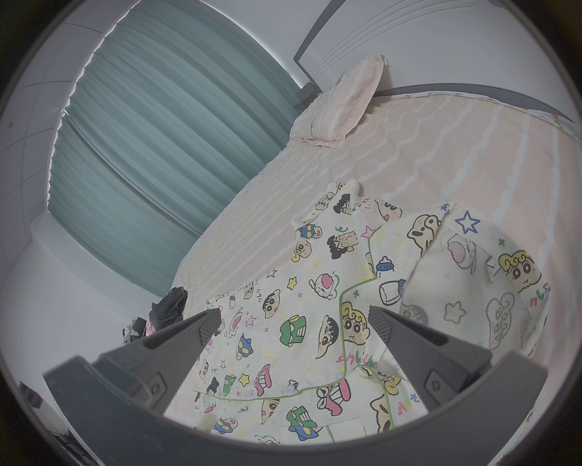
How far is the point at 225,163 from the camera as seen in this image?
128.7 centimetres

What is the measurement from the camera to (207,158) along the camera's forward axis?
1.220 meters

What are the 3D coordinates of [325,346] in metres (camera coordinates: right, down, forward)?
(0.040, 0.131, 0.156)

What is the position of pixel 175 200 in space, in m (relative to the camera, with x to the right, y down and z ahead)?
(-1.137, -0.328, 1.325)

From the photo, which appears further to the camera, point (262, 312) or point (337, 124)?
point (337, 124)

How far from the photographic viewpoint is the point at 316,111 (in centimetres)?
63.7

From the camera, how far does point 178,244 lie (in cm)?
155.2

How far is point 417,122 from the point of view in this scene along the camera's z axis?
0.263 metres

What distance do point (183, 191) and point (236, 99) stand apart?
3.176ft

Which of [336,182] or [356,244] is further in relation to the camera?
[336,182]

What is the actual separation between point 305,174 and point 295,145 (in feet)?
1.563

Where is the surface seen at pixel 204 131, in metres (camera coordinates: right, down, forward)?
(-0.742, -0.872, 1.093)

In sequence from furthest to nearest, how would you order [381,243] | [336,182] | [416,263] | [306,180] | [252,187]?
[252,187]
[306,180]
[336,182]
[381,243]
[416,263]

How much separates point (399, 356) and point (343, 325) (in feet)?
0.312

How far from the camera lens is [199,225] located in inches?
60.26

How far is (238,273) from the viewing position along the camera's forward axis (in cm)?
42.7

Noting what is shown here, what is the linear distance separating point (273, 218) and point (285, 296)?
0.264 meters

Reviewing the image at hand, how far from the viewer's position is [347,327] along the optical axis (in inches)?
5.77

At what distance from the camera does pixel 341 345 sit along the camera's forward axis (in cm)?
14.5

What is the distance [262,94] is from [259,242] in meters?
1.386

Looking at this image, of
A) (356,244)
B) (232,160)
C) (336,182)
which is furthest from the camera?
(232,160)

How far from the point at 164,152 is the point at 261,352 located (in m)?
1.665

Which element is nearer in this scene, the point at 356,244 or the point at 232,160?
the point at 356,244
